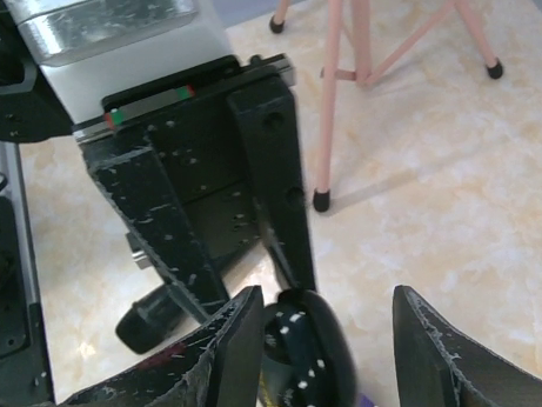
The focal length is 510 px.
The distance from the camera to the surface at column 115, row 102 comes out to 179 millimetres.
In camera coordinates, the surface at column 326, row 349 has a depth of 174 millimetres.
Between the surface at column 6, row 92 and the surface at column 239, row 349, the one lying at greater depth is the surface at column 6, row 92.
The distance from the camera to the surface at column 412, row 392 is 107 millimetres.
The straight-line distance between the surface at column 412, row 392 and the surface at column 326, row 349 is 68 millimetres.
